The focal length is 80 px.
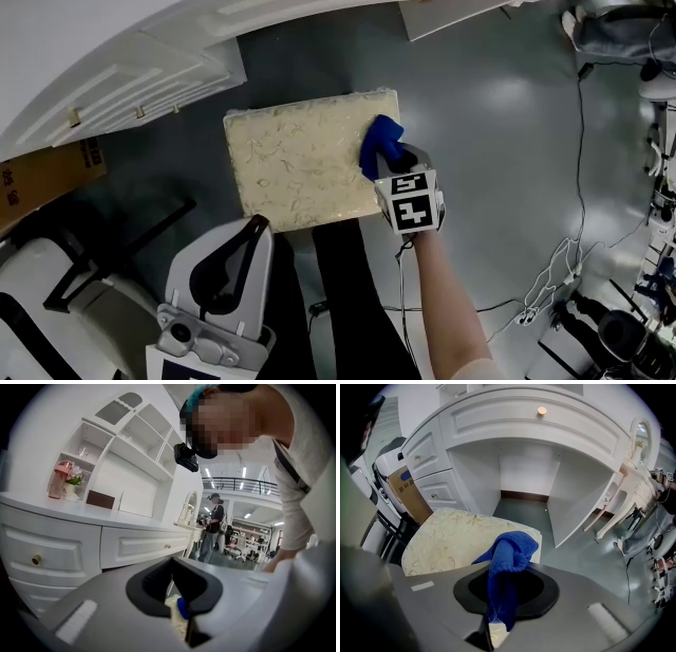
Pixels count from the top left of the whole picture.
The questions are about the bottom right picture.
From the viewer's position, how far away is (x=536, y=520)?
741mm

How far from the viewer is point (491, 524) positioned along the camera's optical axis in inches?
6.71

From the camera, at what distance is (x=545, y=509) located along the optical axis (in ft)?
2.752

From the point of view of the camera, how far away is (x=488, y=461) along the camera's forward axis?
48.4cm

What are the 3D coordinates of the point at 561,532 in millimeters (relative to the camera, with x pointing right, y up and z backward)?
(382, -90, -498)

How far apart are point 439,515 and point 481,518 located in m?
0.145

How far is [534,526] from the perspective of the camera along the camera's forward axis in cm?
70.2

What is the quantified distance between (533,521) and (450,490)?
69.0 centimetres

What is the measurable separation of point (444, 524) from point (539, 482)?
87.0cm

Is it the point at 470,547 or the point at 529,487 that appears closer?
the point at 470,547

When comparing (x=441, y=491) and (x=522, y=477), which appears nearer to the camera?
(x=441, y=491)

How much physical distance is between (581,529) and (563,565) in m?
0.465

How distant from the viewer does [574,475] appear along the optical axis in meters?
0.374

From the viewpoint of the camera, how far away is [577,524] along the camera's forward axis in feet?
1.099

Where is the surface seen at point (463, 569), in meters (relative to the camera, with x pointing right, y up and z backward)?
(-0.045, -0.050, -0.066)

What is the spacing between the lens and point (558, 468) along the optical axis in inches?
23.75

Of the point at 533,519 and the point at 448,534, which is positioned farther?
the point at 533,519

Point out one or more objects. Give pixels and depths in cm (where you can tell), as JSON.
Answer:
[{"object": "seat", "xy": [449, 535], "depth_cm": 15.0}, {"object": "cloth", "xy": [507, 562], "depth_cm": 7.1}, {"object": "white chair", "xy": [634, 483]}]
